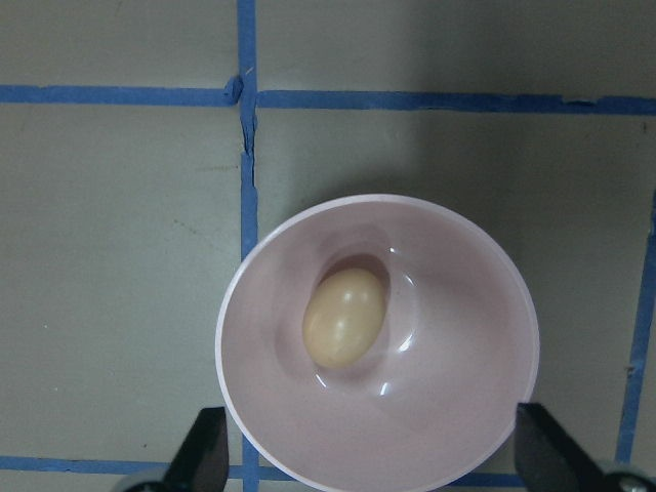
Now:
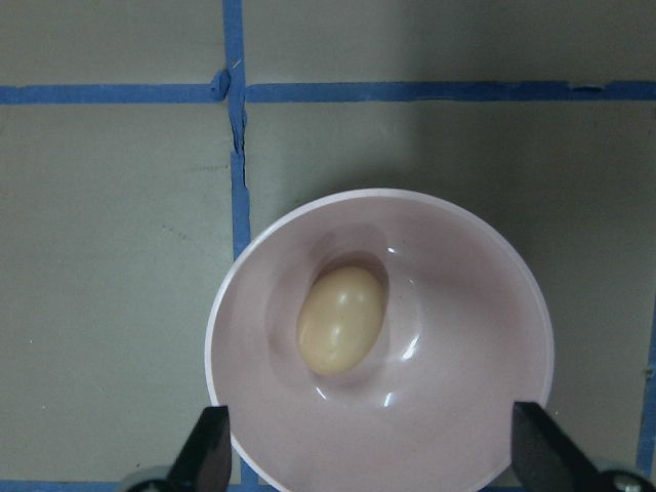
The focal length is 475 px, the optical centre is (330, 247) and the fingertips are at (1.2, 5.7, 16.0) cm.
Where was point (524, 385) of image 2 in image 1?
[511, 378]
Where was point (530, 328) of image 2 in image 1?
[518, 325]
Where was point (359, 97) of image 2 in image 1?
[364, 105]
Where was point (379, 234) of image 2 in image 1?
[381, 234]
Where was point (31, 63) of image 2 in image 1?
[53, 64]
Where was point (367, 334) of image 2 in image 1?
[370, 331]
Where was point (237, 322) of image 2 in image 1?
[246, 314]
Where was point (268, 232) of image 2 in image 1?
[276, 232]
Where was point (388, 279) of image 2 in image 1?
[389, 277]
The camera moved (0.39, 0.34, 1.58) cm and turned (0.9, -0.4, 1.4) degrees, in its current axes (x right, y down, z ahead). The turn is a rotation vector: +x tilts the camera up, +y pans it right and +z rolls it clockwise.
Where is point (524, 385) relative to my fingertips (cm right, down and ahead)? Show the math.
Match in image 1: (511, 378)
Lens distortion: small
Without the rotation = (511, 378) rotated by (-0.9, 0.4, -1.4) degrees = (519, 382)
Shift in x = 519 - 524 = -5 px, too small to triangulate
Depth ≈ 21.4 cm
Right of the camera = (x - centre x) * depth / focal length = (524 - 330) * 21.4 / 475 = 8.7 cm
Down from the camera = (y - centre y) * depth / focal length = (385 - 247) * 21.4 / 475 = 6.2 cm
From the fingertips = (right, down, depth) - fingertips = (8.7, 6.2, 21.4) - (1.2, 5.7, 16.0) = (7.5, 0.5, 5.4) cm
Between the fingers? no
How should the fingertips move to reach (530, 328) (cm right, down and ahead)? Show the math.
Match in image 1: (518, 325)
Lens distortion: small
Without the rotation = (518, 325) rotated by (-0.9, 0.4, -1.4) degrees = (524, 328)
Shift in x = 524 - 530 = -6 px, too small to triangulate
Depth ≈ 20.9 cm
Right of the camera = (x - centre x) * depth / focal length = (530 - 330) * 20.9 / 475 = 8.8 cm
Down from the camera = (y - centre y) * depth / focal length = (328 - 247) * 20.9 / 475 = 3.6 cm
From the fingertips = (right, down, depth) - fingertips = (8.8, 3.6, 20.9) - (1.2, 5.7, 16.0) = (7.6, -2.1, 4.9) cm
Between the fingers? no
